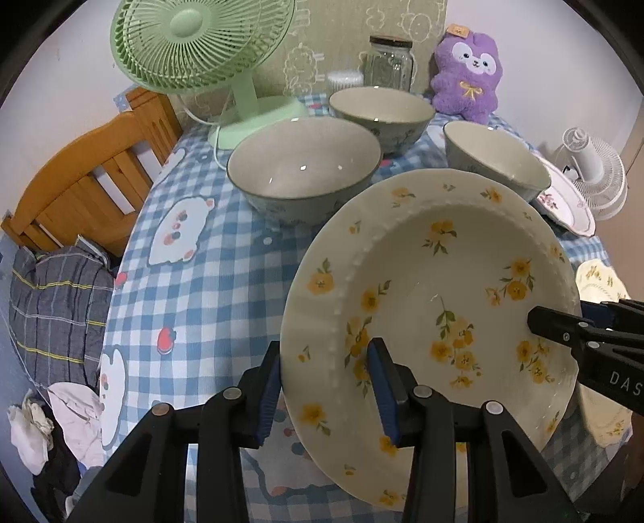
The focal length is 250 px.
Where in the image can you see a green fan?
(201,40)

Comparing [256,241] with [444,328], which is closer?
[444,328]

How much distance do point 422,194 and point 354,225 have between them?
4.5 centimetres

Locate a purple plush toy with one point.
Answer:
(467, 73)

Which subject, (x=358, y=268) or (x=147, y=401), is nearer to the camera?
(x=358, y=268)

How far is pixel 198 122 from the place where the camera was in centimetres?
38.4

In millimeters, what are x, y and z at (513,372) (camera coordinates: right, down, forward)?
(127, 62, 123)

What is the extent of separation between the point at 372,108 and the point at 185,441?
0.366m

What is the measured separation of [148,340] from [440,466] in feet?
0.763

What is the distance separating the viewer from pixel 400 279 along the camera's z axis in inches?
5.34

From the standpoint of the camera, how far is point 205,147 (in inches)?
12.62

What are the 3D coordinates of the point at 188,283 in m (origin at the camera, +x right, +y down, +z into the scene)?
(-0.125, 0.002, 0.204)

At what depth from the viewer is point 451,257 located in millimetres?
140

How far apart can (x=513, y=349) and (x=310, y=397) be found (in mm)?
137

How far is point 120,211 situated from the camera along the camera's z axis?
0.523 m

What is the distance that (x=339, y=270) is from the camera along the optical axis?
0.115 metres

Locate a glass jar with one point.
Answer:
(391, 64)

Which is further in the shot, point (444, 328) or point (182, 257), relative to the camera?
point (182, 257)

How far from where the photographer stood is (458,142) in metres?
0.208

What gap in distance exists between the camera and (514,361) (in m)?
0.125
